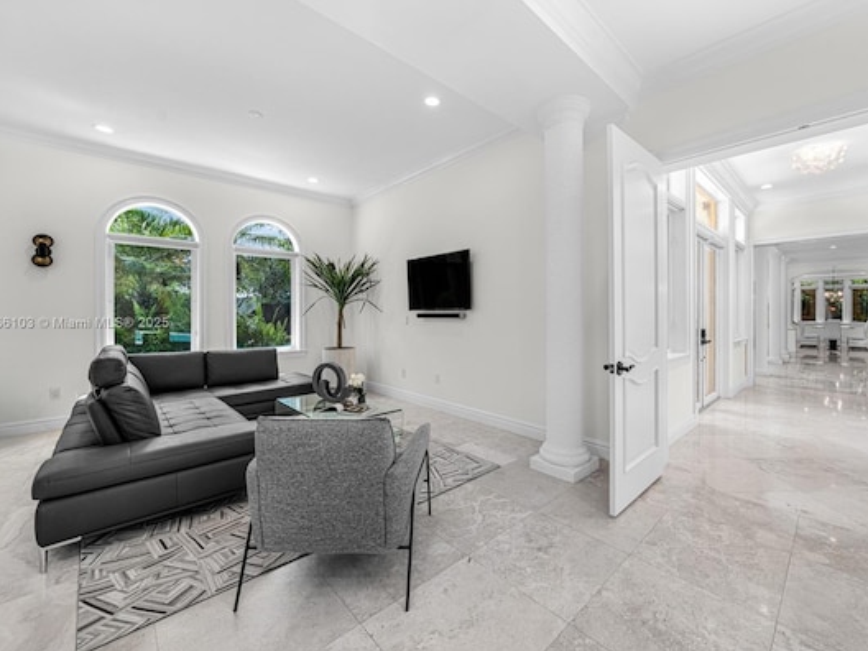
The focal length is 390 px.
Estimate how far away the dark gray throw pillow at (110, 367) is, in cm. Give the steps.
Edges: (108, 345), (108, 388)
Real size ≈ 26.0 cm
Size in the image = 388 - 345 = 43 px
Depth = focal length × real size / size in the image = 390 × 26.0 / 43 = 235.8 cm
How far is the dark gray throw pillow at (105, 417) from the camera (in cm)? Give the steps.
Edges: (88, 394), (114, 445)
Real size ≈ 32.7 cm
Size in the image = √((114 - 88)² + (445 - 394)²) = 57 px
Depth = focal length × real size / size in the image = 390 × 32.7 / 57 = 223.7 cm
